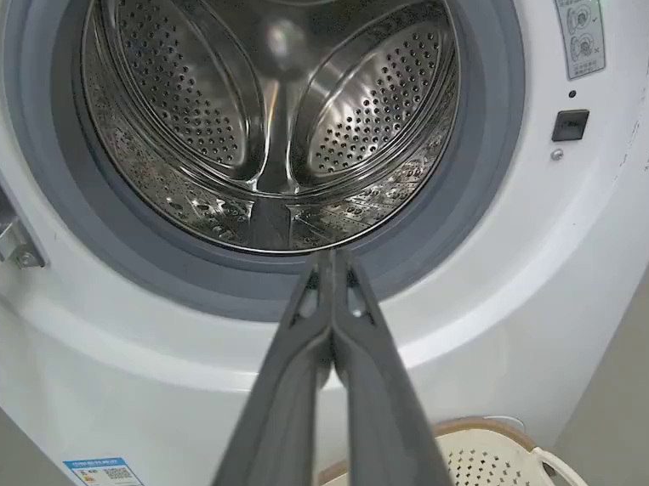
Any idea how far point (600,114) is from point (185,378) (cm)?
Approx. 41.5 centimeters.
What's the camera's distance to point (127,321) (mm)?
Approx. 374 millimeters.
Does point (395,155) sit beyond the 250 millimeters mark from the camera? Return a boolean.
True
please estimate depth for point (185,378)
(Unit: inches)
Approx. 15.9 inches.
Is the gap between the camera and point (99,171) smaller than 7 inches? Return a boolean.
False
